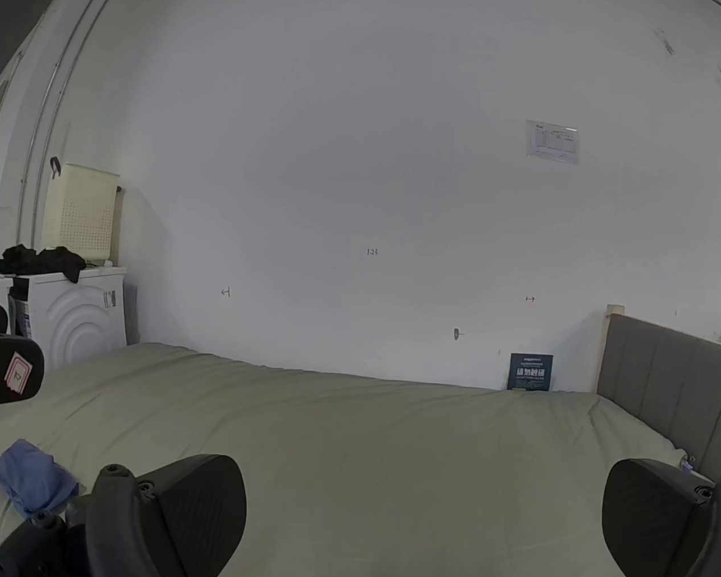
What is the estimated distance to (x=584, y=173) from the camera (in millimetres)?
1012

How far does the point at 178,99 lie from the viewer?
1.419 meters

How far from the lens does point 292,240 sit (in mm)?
1288

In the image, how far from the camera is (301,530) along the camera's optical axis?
0.415 m

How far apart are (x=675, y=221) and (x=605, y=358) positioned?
0.731m

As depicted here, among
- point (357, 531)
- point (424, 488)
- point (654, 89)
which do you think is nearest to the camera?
point (357, 531)

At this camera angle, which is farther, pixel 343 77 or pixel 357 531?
pixel 343 77

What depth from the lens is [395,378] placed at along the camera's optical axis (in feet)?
4.014

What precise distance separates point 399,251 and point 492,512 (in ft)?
3.048

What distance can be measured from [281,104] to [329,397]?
3.991ft

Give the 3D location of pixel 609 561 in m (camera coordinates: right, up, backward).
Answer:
(0.351, -0.417, -0.256)

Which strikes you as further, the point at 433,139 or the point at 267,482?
the point at 433,139

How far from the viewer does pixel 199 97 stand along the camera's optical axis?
4.540 feet

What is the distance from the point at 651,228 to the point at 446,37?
1.210m

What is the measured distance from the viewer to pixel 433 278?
46.29 inches

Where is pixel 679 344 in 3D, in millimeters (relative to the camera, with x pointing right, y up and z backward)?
(809, -135, -533)

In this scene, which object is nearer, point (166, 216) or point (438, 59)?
point (438, 59)

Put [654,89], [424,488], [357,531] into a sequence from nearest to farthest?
[357,531] < [424,488] < [654,89]

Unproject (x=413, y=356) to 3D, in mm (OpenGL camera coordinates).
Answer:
(200, -260, -1205)

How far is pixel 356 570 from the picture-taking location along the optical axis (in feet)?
1.112

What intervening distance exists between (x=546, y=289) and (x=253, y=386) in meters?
1.108

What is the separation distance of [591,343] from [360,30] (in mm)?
1698

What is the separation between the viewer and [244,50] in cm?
131.7
